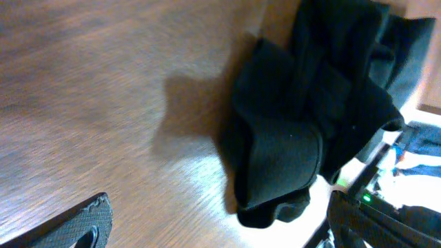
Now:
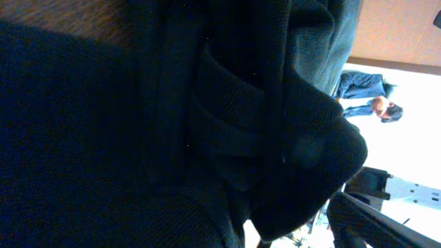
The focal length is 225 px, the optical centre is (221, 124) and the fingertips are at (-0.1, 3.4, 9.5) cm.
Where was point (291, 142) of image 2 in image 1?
[361, 117]
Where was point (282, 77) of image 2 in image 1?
[364, 78]
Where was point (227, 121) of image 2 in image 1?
[331, 94]
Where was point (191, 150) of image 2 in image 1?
[306, 110]
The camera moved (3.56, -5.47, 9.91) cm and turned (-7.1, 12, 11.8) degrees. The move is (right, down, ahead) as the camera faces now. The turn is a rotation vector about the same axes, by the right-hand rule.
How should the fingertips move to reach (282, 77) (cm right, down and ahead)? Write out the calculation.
In image 1: (364, 78)
Lens distortion: small
Corrected for the turn = (364, 78) rotated by (7.1, -12, -11.8) degrees = (295, 32)
Disparity in y = 32 - 77 = -45 px
Pixels from centre = 32 - 124 = -92 px
Depth = (focal length * move down - pixels from centre * move ahead) / disparity = (225 * (-5.47) - (-92) * 9.91) / (-45) = (-1230.75 - (-911.72)) / (-45) = -319.03 / (-45) = 7.1 cm
Right of the camera = (x - centre x) * depth / focal length = (282 - 221) * 7.1 / 225 = 1.9 cm
Down from the camera = (y - centre y) * depth / focal length = (77 - 124) * 7.1 / 225 = -1.5 cm
Offset = (right, down, depth) - fingertips = (1.9, -1.5, 7.1) - (-0.1, 3.4, 9.5) = (2.0, -4.9, -2.4) cm
Between the fingers? no
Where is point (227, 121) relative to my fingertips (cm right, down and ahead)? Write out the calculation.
In image 1: (331, 94)
Lens distortion: small
Corrected for the turn = (331, 94) rotated by (7.1, -12, -11.8) degrees = (269, 52)
Disparity in y = 52 - 121 = -69 px
Pixels from centre = 52 - 124 = -72 px
Depth = (focal length * move down - pixels from centre * move ahead) / disparity = (225 * (-5.47) - (-72) * 9.91) / (-69) = (-1230.75 - (-713.52)) / (-69) = -517.23 / (-69) = 7.5 cm
Right of the camera = (x - centre x) * depth / focal length = (227 - 221) * 7.5 / 225 = 0.2 cm
Down from the camera = (y - centre y) * depth / focal length = (121 - 124) * 7.5 / 225 = -0.1 cm
Offset = (right, down, depth) - fingertips = (0.2, -0.1, 7.5) - (-0.1, 3.4, 9.5) = (0.3, -3.5, -2.0) cm
Between the fingers? no
